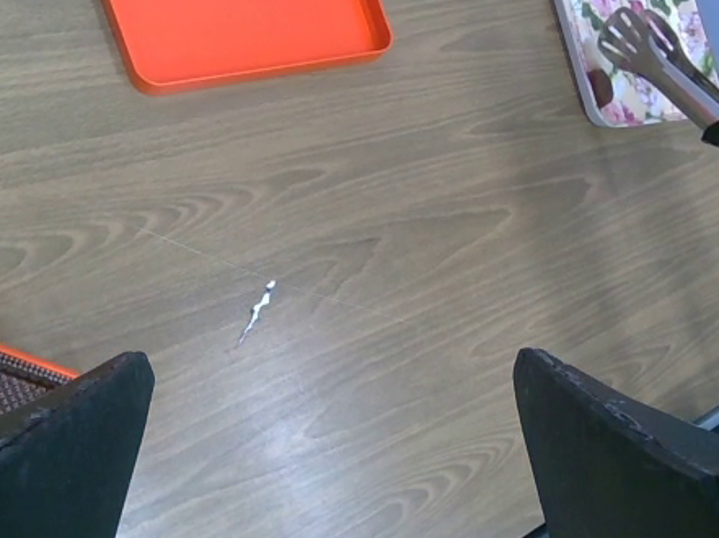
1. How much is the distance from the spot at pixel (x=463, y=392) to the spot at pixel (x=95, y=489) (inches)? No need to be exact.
16in
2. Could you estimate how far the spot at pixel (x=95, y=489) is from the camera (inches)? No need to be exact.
4in
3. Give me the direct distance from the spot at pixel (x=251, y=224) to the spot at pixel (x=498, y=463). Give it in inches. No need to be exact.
10in
